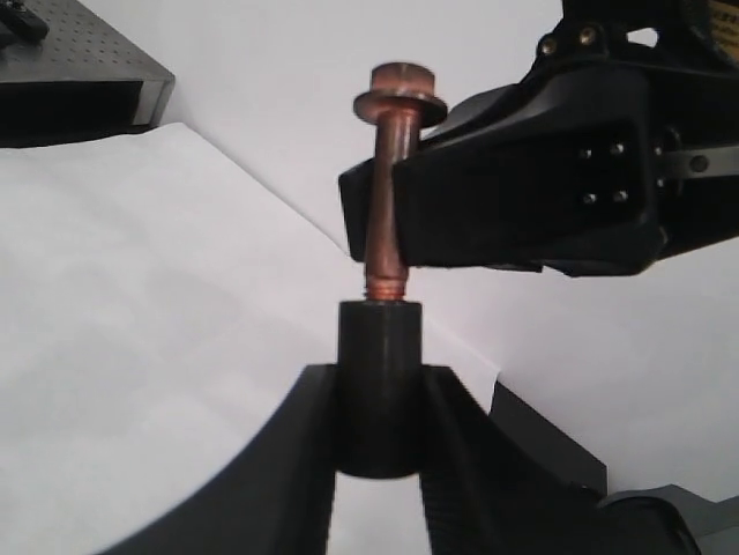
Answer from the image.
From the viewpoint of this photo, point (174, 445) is 43.7 cm away.
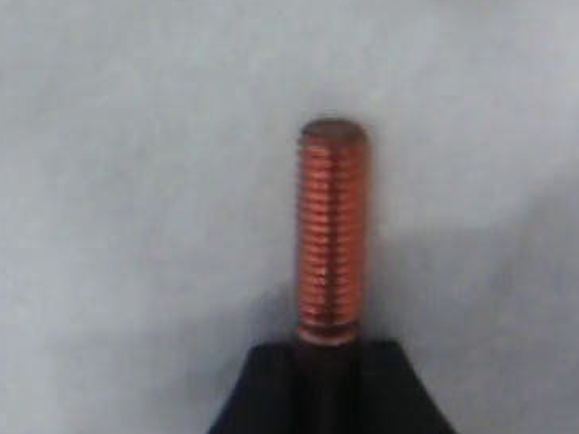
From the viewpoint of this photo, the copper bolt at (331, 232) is 10.1 cm away.
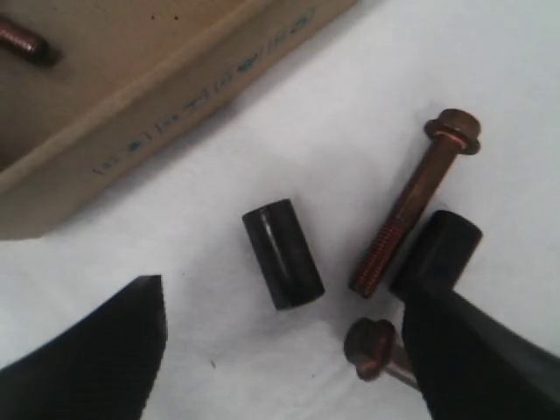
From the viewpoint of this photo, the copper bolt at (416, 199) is 13.9 cm away.
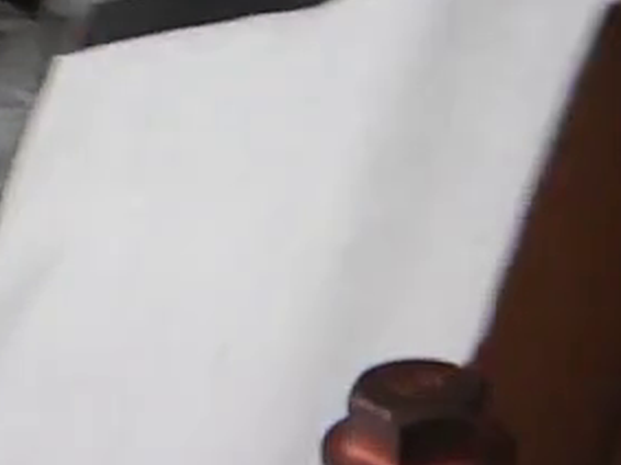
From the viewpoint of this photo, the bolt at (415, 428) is 9.5 cm away.
